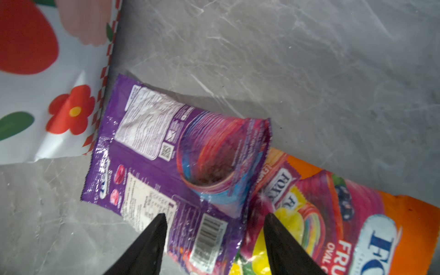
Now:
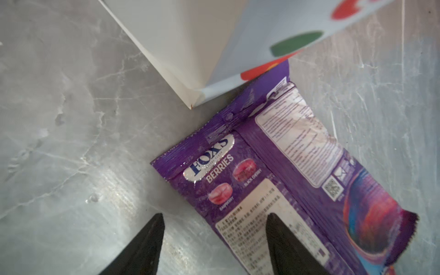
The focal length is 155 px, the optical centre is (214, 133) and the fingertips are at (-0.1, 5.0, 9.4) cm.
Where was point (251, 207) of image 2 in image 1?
[126, 197]
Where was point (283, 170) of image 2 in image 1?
[136, 160]
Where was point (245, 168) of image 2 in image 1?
[120, 172]
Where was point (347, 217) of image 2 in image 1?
[181, 167]
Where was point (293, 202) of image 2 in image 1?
[144, 179]
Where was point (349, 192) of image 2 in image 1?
[179, 146]
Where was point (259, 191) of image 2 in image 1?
[127, 183]
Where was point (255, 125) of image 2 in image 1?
[114, 140]
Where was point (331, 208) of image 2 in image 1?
[168, 168]
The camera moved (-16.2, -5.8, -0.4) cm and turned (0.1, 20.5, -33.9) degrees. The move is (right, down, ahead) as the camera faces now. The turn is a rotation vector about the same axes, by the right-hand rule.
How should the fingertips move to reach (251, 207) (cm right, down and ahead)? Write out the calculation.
Match in image 1: (126, 197)
Lens distortion: small
Without the rotation = (126, 197) rotated by (-0.1, -20.5, 33.9) degrees = (-3, 118)
Shift in x = -3 − 251 = -254 px
Pixels from centre = -3 − 214 = -217 px
Depth = (focal length × move right − pixels from centre × move ahead) ÷ shift = (155 × (-16.2) − (-217) × (-0.4)) ÷ (-254) = (-2511 − 86.8) ÷ (-254) = -2597.8 ÷ (-254) = 10.2 cm
Right of the camera ≈ 2.4 cm
Down from the camera ≈ 4.6 cm
Offset = (right, down, depth) − fingertips = (2.4, 4.6, 10.2) − (-0.1, 5.0, 9.4) = (2.5, -0.4, 0.8) cm
Would the fingertips close on that exact spot? maybe
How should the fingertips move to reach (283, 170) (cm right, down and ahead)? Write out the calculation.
Match in image 1: (136, 160)
Lens distortion: small
Without the rotation = (136, 160) rotated by (-0.1, -20.5, 33.9) degrees = (47, 86)
Shift in x = 47 − 283 = -236 px
Pixels from centre = 47 − 214 = -167 px
Depth = (focal length × move right − pixels from centre × move ahead) ÷ shift = (155 × (-16.2) − (-167) × (-0.4)) ÷ (-236) = (-2511 − 66.8) ÷ (-236) = -2577.8 ÷ (-236) = 10.9 cm
Right of the camera = (x − centre x) × depth ÷ focal length = (283 − 214) × 10.9 ÷ 155 = 4.9 cm
Down from the camera = (y − centre y) × depth ÷ focal length = (170 − 133) × 10.9 ÷ 155 = 2.6 cm
Offset = (right, down, depth) − fingertips = (4.9, 2.6, 10.9) − (-0.1, 5.0, 9.4) = (5.0, -2.4, 1.5) cm
Would the fingertips close on that exact spot? no
